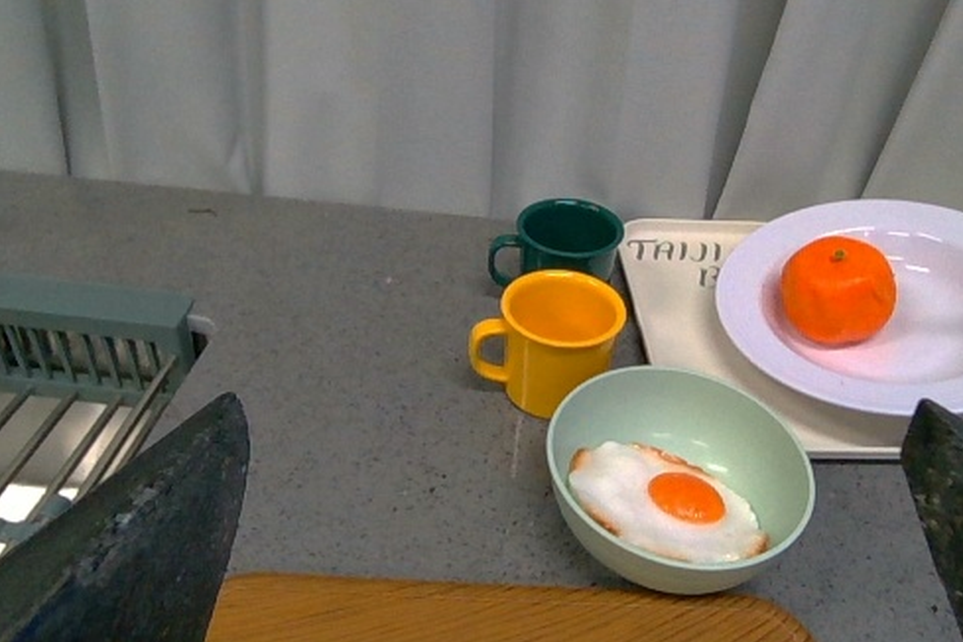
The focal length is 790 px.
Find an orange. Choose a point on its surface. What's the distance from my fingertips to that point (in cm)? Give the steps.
Where the fingertips would meet: pixel (576, 421), depth ≈ 10.2 cm
Orange: pixel (837, 286), depth ≈ 51.9 cm
Forward = object depth - fingertip depth = 51.9 - 10.2 = 41.7 cm
Right of the fingertips ≈ 21.6 cm
Down from the fingertips ≈ -1.4 cm
Distance = √(forward² + right² + down²) = √(41.7² + 21.6² + (-1.4)²) = 47.0 cm
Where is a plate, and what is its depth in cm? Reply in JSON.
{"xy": [960, 266], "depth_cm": 57.1}
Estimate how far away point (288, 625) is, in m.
0.352
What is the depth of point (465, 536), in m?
0.411
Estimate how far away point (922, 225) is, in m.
0.592
